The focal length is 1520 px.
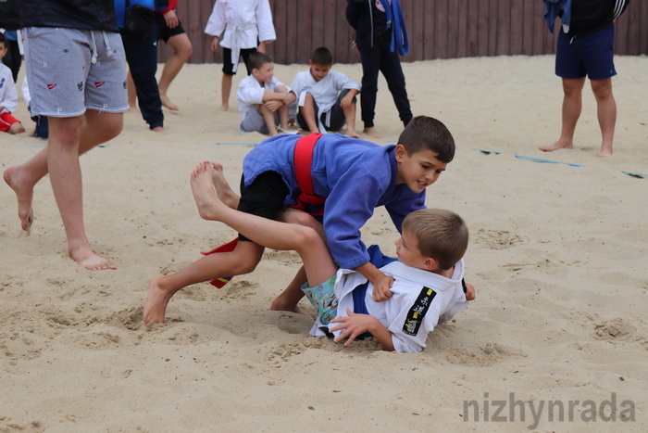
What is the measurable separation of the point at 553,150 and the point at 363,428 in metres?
8.87

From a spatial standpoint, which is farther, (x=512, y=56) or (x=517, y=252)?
(x=512, y=56)

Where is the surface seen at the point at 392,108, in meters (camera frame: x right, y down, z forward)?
(0.77, -1.22, 17.14)

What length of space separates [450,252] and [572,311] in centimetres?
104

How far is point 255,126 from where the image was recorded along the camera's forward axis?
14070 mm

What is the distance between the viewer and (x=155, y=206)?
9.17 meters

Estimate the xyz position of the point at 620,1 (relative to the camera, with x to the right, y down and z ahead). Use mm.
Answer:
(2304, -1667, 11797)

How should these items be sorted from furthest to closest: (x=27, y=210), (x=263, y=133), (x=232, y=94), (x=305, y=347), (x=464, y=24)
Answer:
(x=464, y=24) > (x=232, y=94) > (x=263, y=133) > (x=27, y=210) > (x=305, y=347)

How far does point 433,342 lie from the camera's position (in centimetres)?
583

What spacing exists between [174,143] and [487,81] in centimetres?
879

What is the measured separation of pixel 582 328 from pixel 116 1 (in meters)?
7.18

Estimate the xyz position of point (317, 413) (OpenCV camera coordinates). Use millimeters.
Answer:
(-18, 575, 4430)

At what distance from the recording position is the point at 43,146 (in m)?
11.9

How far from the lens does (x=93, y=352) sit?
17.3 ft

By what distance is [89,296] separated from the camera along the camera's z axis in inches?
259

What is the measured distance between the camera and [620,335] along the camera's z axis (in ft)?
19.1

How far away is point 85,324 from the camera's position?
5.95m

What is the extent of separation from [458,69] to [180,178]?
12.1 metres

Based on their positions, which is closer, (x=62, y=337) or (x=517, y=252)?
(x=62, y=337)

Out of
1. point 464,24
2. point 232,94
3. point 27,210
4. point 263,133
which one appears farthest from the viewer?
point 464,24

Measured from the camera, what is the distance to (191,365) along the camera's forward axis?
5129mm

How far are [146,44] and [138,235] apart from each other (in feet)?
16.3

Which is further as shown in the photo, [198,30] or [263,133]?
[198,30]
